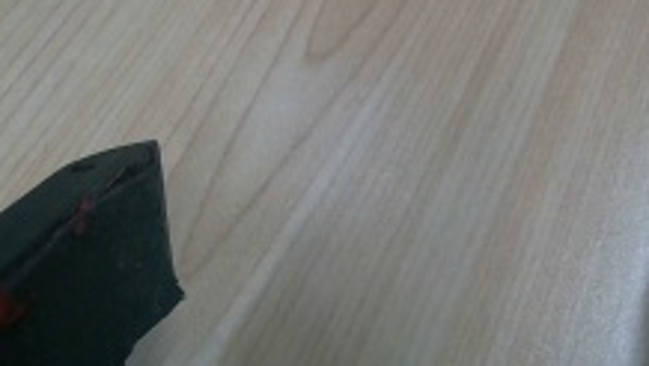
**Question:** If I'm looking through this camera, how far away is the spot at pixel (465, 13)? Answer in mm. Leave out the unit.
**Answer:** 133

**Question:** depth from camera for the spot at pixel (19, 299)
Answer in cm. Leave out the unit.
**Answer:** 6.7

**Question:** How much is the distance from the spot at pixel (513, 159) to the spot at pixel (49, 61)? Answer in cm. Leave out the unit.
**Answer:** 10.1

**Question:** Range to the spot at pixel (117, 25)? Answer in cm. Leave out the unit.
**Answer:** 14.7

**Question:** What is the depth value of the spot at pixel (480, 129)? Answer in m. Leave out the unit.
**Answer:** 0.121

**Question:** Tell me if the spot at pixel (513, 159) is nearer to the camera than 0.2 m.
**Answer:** yes

